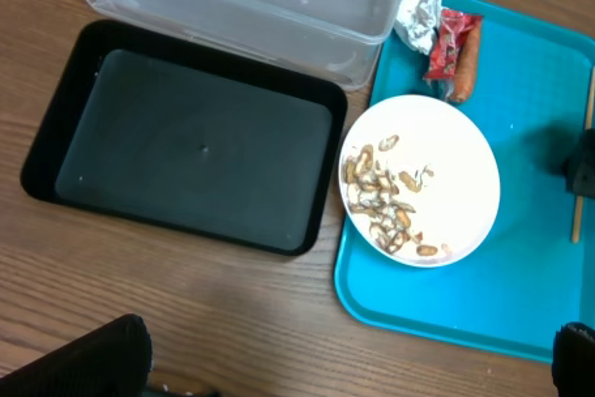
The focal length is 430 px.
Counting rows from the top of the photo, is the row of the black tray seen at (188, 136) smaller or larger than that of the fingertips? smaller
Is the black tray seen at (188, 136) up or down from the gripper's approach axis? down
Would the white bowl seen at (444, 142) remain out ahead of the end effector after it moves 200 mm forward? yes
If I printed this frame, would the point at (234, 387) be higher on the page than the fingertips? no
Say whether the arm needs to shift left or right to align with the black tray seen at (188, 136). left
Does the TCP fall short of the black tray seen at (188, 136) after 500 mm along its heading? no
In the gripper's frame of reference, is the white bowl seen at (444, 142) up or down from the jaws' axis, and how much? down by 91 mm
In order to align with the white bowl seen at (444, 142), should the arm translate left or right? right
